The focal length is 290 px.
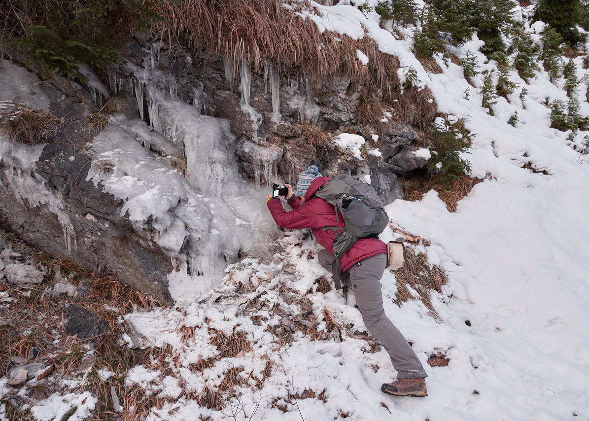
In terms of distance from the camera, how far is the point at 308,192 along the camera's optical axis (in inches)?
148

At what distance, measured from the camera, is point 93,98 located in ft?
13.7

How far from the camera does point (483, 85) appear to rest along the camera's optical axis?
279 inches

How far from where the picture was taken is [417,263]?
459cm

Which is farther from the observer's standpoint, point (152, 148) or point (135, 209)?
point (152, 148)

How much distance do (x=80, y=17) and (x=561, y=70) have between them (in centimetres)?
1128

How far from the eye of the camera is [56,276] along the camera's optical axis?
3.55 metres

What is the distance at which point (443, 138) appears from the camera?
5502mm

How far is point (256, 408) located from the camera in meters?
2.61

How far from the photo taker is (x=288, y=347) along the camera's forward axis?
3143mm

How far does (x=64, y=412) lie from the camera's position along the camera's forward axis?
8.04ft

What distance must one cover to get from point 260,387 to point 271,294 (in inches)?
41.3

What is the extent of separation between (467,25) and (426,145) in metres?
4.33

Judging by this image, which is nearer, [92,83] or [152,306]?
[152,306]

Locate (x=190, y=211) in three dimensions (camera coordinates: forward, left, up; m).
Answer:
(3.80, 1.35, -0.02)

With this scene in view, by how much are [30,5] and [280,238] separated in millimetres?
4368

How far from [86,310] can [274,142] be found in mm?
3437

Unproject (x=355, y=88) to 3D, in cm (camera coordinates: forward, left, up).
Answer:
(539, -113, 226)

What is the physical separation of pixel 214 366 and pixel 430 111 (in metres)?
6.04

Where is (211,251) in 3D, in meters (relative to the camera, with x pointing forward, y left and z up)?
(3.72, 1.07, -0.52)

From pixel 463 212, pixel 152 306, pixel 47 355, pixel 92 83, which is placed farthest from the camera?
pixel 463 212

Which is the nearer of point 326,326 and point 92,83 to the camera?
point 326,326

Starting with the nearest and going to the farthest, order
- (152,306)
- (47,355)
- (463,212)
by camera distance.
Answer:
(47,355), (152,306), (463,212)
